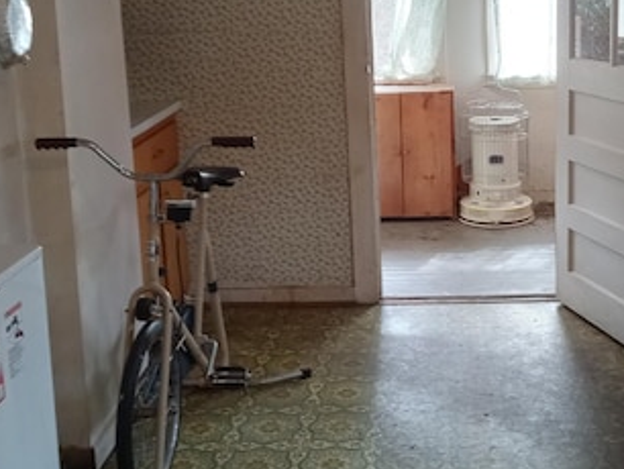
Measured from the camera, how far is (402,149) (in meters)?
5.73

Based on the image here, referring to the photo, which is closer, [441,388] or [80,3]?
[80,3]

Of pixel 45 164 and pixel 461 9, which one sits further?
pixel 461 9

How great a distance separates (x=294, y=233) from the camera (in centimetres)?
413

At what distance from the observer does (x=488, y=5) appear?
237 inches

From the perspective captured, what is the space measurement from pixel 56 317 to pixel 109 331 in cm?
23

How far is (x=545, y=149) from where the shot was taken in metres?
6.09

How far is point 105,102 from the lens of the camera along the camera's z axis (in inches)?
116

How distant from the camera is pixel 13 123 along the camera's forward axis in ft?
8.61

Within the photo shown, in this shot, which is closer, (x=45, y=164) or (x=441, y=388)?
(x=45, y=164)

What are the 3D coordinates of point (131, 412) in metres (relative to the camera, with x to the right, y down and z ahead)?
(-0.44, 0.43, 2.50)

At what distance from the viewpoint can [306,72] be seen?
13.0ft

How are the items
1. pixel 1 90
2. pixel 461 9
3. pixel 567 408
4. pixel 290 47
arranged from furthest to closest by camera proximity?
pixel 461 9, pixel 290 47, pixel 567 408, pixel 1 90

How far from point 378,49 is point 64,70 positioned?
3.80 metres

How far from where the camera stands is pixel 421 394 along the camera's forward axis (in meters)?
3.28

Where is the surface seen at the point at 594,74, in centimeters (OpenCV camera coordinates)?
(102, -58, 344)

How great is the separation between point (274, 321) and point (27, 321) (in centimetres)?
202

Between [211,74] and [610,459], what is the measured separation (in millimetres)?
2185

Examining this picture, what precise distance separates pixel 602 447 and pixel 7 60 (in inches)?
75.7

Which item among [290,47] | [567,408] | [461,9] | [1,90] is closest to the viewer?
[1,90]

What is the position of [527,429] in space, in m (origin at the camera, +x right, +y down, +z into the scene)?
(0.65, 0.59, 2.99)

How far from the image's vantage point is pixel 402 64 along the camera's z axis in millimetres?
6135

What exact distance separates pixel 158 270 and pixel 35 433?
0.68m
